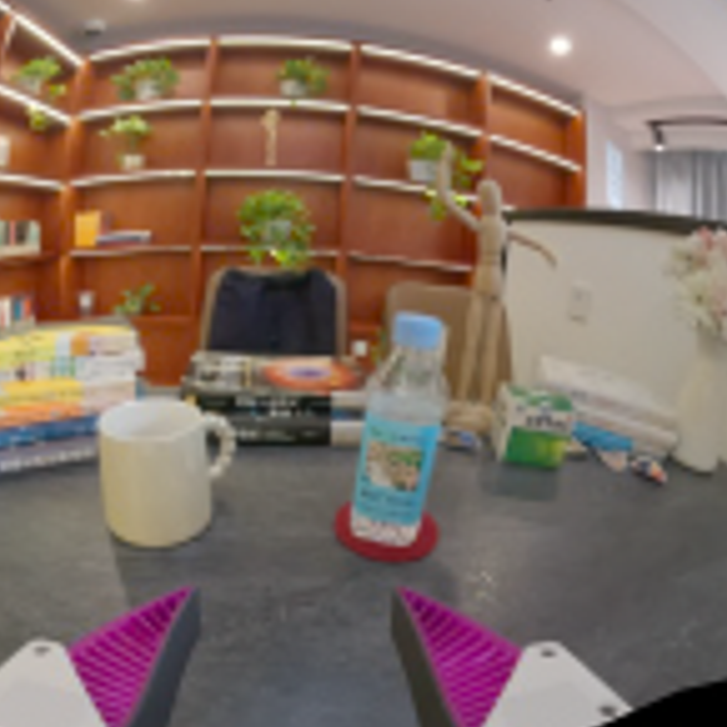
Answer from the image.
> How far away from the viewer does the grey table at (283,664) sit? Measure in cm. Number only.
19.4
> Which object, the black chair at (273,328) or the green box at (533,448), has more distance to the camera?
black chair
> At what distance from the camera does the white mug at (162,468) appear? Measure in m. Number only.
0.262
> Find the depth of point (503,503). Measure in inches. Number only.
15.7
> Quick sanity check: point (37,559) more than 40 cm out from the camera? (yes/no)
No
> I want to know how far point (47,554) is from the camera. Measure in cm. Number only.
22.9
